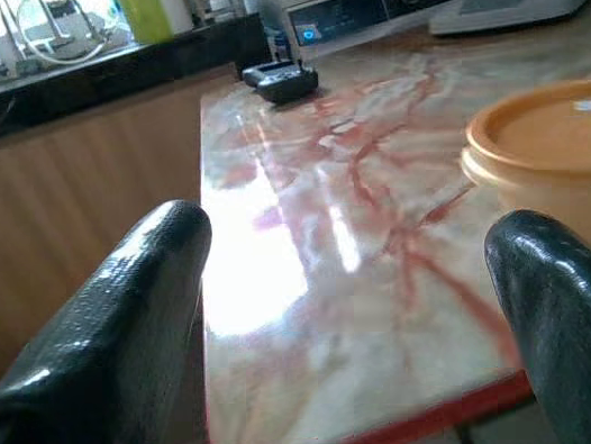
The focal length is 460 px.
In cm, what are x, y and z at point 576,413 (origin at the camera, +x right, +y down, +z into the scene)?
(4.3, 2.9, 6.9)

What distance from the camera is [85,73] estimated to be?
0.933 meters

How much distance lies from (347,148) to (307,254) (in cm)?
15.8

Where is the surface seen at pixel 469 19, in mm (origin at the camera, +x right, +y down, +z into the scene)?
(249, -290, 631)

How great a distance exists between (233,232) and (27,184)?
0.862 meters

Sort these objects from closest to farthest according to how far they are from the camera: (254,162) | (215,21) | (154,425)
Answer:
(154,425) < (254,162) < (215,21)

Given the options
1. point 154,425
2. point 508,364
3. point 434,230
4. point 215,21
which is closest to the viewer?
point 154,425

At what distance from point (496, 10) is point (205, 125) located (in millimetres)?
430

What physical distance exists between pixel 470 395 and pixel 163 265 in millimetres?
144

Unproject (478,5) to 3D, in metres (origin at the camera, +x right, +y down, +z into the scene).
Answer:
(0.267, -0.317, 0.641)

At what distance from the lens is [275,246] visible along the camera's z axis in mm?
307

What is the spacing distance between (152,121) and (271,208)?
2.412 ft

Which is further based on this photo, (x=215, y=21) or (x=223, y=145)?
(x=215, y=21)

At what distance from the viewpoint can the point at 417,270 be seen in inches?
9.58

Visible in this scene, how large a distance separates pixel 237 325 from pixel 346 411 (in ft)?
0.284

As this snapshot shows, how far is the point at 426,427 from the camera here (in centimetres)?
17.6

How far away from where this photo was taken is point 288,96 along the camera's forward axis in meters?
0.619

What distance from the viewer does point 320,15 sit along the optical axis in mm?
845

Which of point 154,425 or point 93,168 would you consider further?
point 93,168

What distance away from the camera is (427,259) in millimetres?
249

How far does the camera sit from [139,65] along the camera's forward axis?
94.0 cm

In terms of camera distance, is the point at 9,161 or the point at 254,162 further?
the point at 9,161

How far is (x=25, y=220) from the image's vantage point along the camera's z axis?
3.435ft
